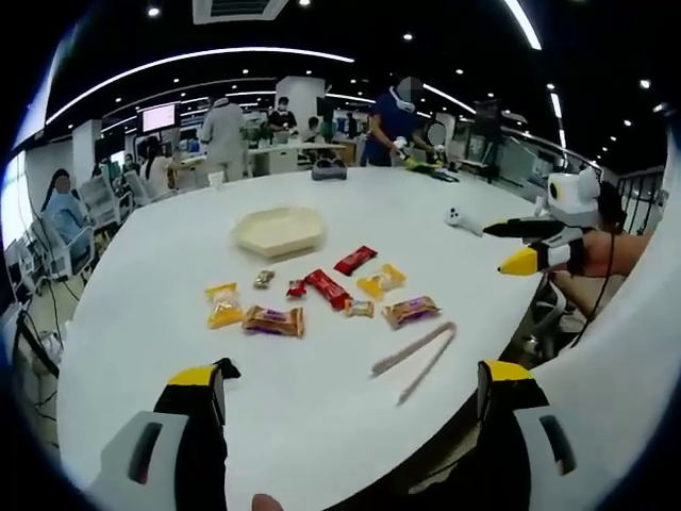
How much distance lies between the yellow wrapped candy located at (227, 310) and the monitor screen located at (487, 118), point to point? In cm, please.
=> The yellow wrapped candy located at (227, 310) and the monitor screen located at (487, 118) are 228.6 cm apart.
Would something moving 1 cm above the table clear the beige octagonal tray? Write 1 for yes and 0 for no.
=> 0
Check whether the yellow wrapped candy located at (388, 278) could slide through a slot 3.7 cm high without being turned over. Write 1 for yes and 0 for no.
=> 1
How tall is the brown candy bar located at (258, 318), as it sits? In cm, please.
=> As it sits, the brown candy bar located at (258, 318) is 2.5 cm tall.
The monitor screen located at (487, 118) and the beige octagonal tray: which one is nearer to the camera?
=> Of the monitor screen located at (487, 118) and the beige octagonal tray, the lower depth value goes to the beige octagonal tray.
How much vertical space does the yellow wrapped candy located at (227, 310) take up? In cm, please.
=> The yellow wrapped candy located at (227, 310) stands 1.6 cm high.
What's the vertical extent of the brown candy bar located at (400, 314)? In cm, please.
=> In this pose, the height of the brown candy bar located at (400, 314) is 1.8 cm.
